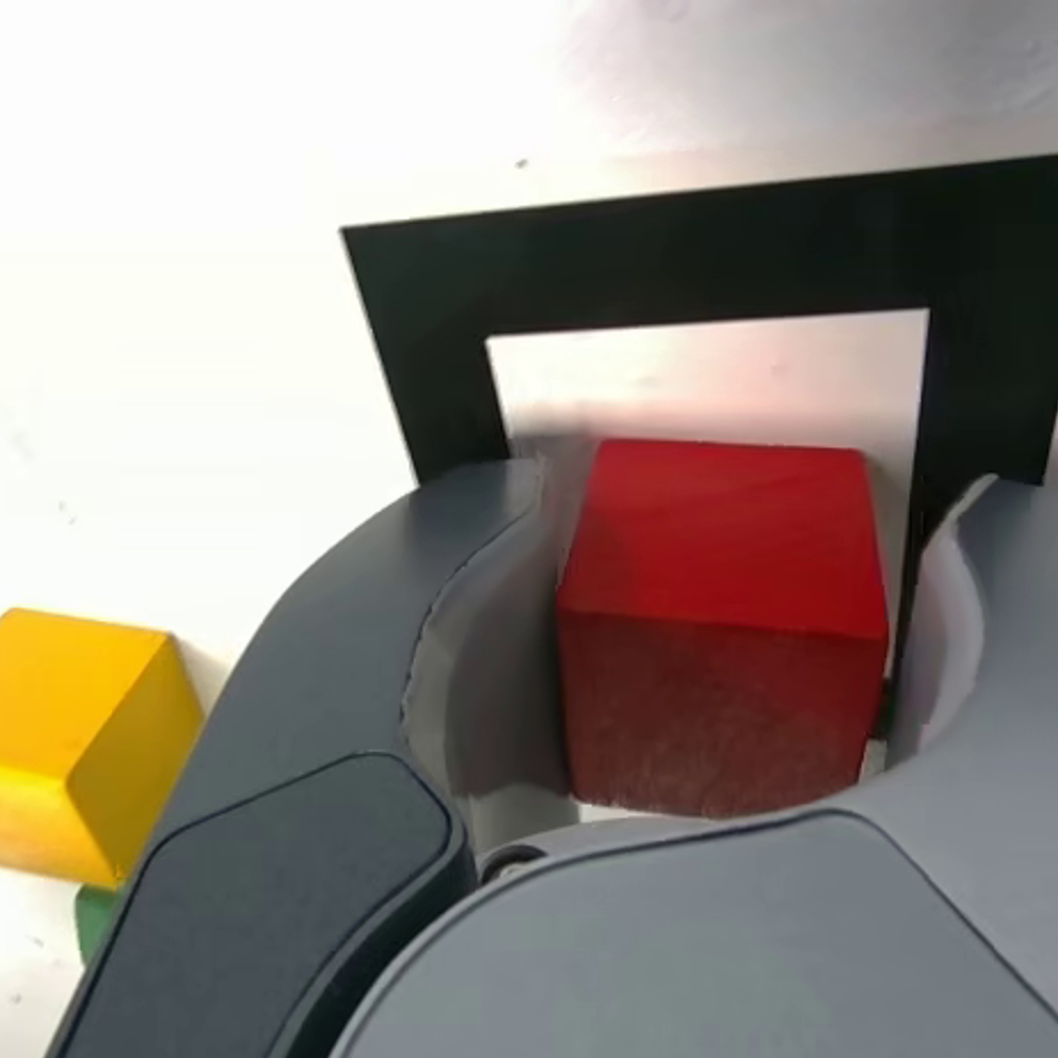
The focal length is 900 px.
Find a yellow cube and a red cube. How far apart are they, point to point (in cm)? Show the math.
Yellow cube: at (44, 752), depth: about 17.0 cm
Red cube: at (720, 604), depth: about 10.8 cm
Gap across the image: about 12.2 cm
Depth gap = 17.0 - 10.8 = 6.2 cm
Total distance = sqrt(gap across the image^2 + depth gap^2) = sqrt(12.2^2 + 6.2^2) = 13.7 cm
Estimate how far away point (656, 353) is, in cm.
12.8
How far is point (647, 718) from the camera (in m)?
0.12
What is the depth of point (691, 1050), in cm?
5.0
